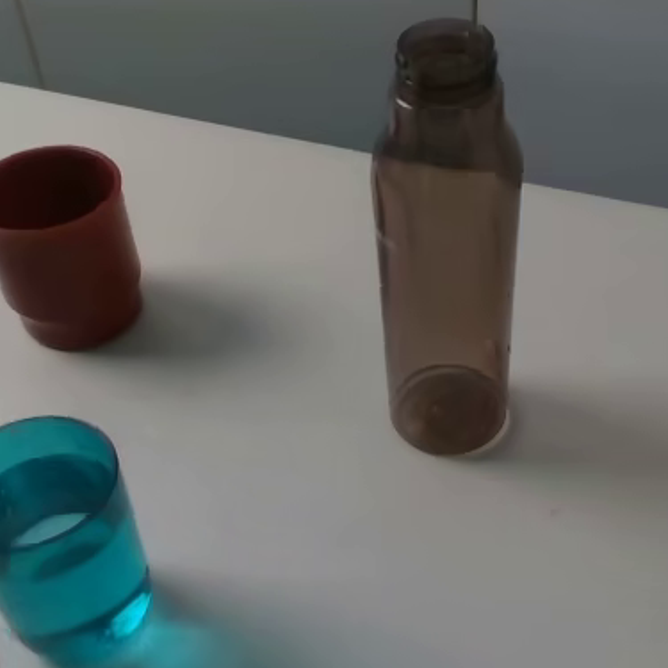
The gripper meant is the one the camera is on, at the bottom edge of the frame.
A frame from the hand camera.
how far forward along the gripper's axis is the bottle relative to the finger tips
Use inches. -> 13.6 inches.
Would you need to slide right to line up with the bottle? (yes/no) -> Yes.
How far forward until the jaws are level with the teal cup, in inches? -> 10.3 inches.
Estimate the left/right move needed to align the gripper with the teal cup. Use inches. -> Left 4.8 inches.
